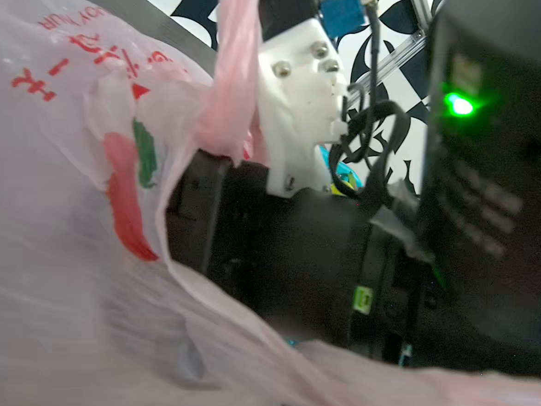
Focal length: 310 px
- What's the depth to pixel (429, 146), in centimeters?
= 5.7
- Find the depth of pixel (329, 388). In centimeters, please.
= 7.3
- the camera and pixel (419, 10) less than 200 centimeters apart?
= yes
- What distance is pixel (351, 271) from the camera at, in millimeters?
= 96
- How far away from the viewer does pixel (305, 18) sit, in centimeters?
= 11.4
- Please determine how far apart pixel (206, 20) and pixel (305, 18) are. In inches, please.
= 23.1
